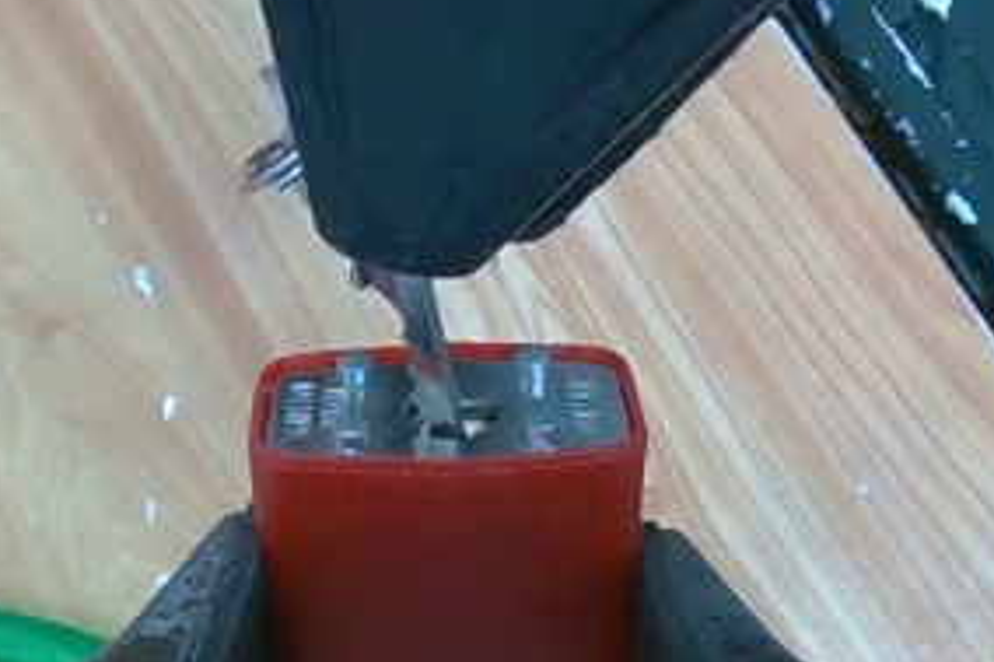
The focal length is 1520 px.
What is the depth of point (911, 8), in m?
0.306
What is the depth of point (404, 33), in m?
0.100
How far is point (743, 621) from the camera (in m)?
0.117
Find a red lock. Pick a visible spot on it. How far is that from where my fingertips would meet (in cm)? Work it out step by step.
Where the fingertips would meet: pixel (460, 556), depth ≈ 14.9 cm
Red lock: pixel (453, 555), depth ≈ 12.7 cm
Ahead = object depth − fingertip depth = 12.7 − 14.9 = -2.2 cm
Right of the fingertips ≈ 0.0 cm
Down from the fingertips ≈ -0.3 cm
Distance = √(ahead² + right² + down²) = √((-2.2)² + 0.0² + (-0.3)²) = 2.2 cm
